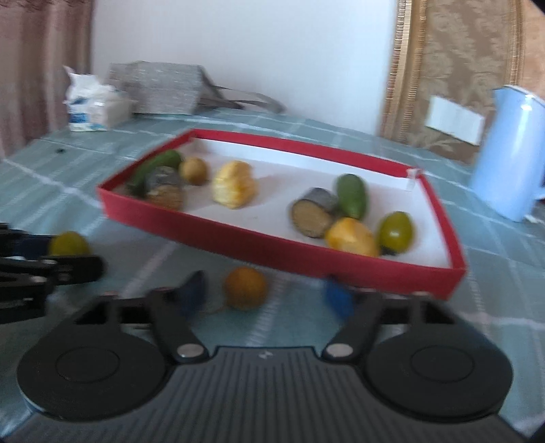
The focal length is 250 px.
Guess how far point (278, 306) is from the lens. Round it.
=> roughly 16 cm
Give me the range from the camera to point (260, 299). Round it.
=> roughly 15 cm
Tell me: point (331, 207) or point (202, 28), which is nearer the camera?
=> point (331, 207)
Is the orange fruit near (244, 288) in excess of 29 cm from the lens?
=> no
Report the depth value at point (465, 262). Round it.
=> roughly 15 cm
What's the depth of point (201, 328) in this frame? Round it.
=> roughly 14 cm
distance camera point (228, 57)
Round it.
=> roughly 71 cm
